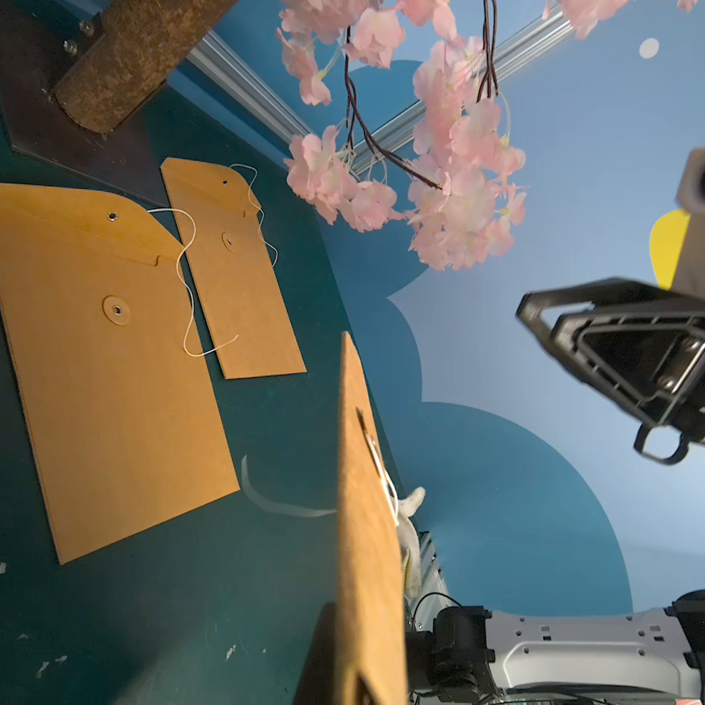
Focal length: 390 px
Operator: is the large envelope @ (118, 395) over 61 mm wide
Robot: yes
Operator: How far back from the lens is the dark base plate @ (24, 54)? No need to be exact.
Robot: roughly 322 mm
